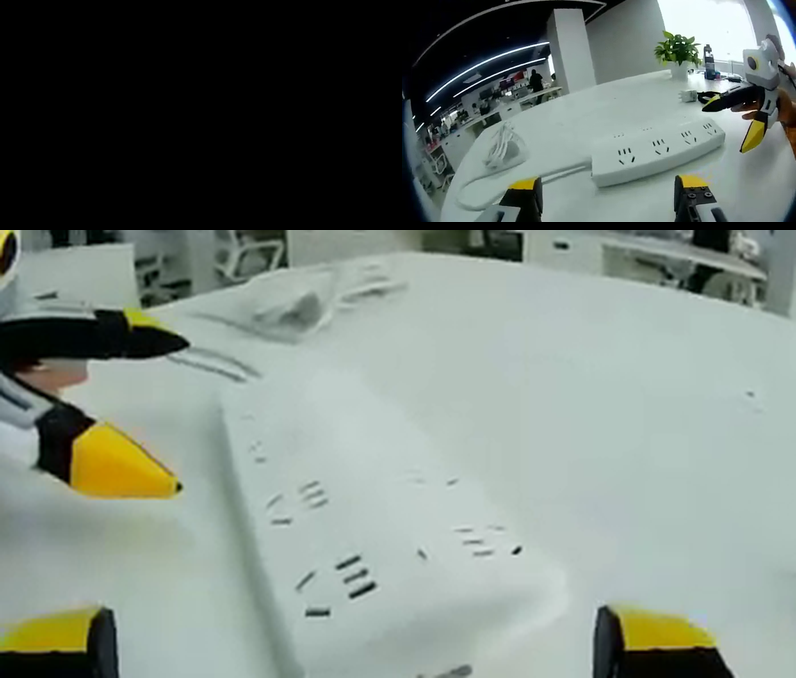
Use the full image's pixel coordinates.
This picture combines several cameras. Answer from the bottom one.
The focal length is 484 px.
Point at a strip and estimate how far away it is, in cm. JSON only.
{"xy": [373, 524], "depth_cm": 16.4}
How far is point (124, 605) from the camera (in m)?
0.171
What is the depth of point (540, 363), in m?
0.386
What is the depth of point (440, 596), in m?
0.135
